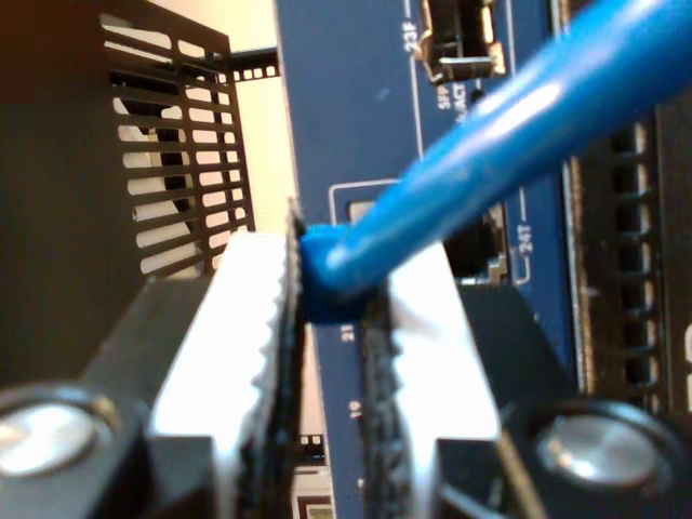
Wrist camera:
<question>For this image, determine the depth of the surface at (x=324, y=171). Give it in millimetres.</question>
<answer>Roughly 115 mm</answer>
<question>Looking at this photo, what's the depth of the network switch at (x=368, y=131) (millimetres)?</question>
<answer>Roughly 112 mm</answer>
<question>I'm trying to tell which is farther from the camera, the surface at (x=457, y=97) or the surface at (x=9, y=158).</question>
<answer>The surface at (x=9, y=158)</answer>
